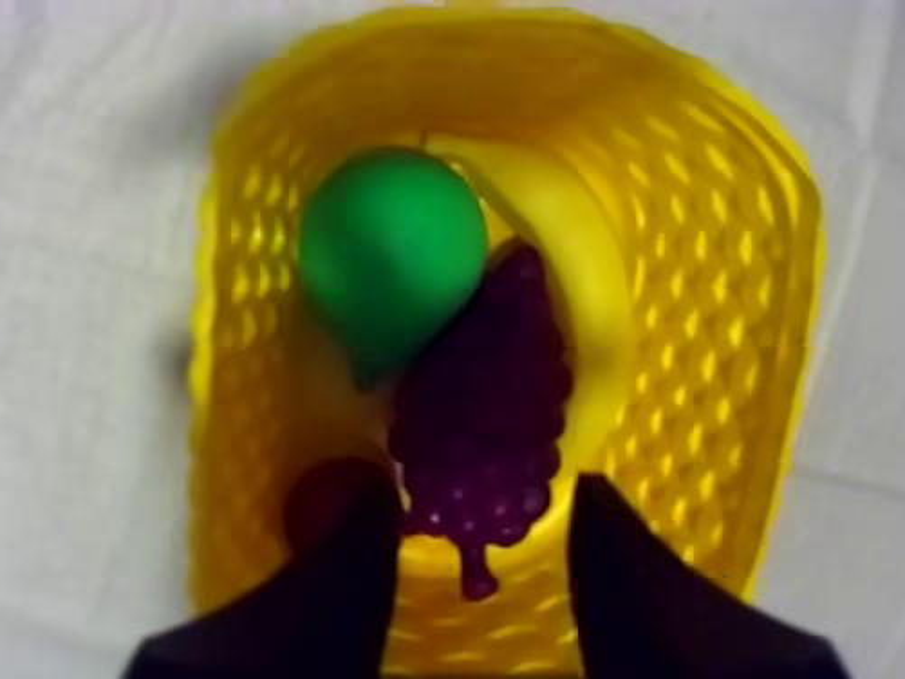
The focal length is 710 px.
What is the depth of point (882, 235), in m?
0.327
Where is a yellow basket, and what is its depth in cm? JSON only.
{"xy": [754, 271], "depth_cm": 23.0}
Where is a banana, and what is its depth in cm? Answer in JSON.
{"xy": [568, 204], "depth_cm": 24.9}
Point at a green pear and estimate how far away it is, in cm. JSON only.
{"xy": [396, 253], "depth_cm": 21.0}
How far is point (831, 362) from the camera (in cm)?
33.1
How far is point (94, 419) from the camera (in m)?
0.247
